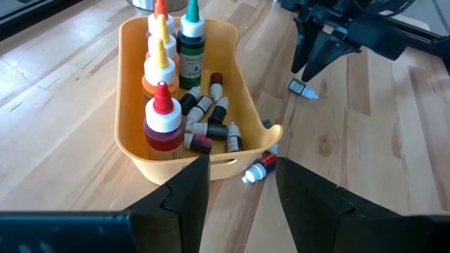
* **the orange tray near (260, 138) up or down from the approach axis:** Down
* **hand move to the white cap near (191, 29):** Left by 5 cm, up by 7 cm, forward by 17 cm
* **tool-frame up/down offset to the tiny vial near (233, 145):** Down by 5 cm
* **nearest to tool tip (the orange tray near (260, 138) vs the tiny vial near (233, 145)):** The orange tray
